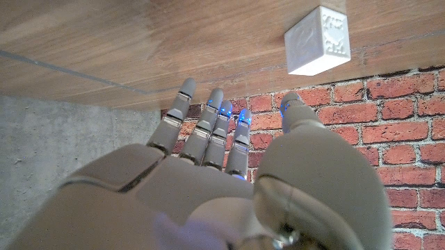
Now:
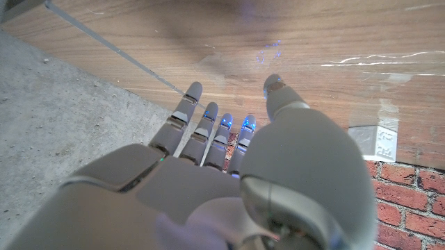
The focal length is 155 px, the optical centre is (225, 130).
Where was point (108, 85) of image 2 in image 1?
out of view
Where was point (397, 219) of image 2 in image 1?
[355, 137]
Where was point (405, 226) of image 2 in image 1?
[363, 141]
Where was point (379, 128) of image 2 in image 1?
[322, 10]
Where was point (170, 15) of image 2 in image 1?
out of view
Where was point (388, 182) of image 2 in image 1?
[342, 105]
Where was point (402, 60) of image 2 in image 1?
out of view
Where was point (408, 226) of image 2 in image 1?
[365, 140]
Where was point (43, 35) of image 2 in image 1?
out of view
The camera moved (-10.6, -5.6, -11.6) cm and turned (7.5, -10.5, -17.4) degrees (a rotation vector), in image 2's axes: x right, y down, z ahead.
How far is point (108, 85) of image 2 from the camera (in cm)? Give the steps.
Match in image 1: out of view, so can't triangulate
Depth by eye ≈ 41.6 cm
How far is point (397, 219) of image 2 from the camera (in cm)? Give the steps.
Match in image 1: (355, 137)
Lens distortion: small, but non-square pixels can throw off triangulation
Depth by eye ≈ 54.1 cm
